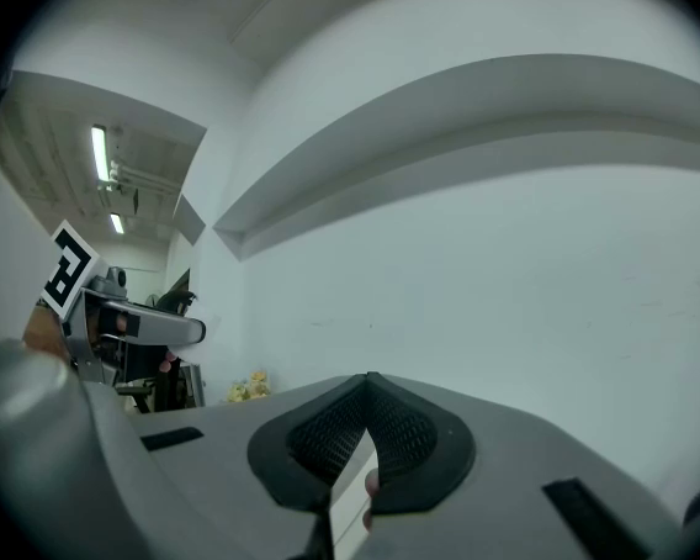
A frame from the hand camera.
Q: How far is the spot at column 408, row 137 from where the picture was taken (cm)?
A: The camera is 37 centimetres from the spot at column 408, row 137.
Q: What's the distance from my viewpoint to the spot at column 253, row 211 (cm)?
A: 69 centimetres from the camera.
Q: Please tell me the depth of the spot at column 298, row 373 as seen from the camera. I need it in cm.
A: I'd estimate 55 centimetres.
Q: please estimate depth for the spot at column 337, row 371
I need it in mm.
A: It's roughly 458 millimetres from the lens.
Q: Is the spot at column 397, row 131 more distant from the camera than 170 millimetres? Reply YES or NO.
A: YES
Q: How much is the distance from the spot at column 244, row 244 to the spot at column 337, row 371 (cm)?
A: It's about 77 centimetres.
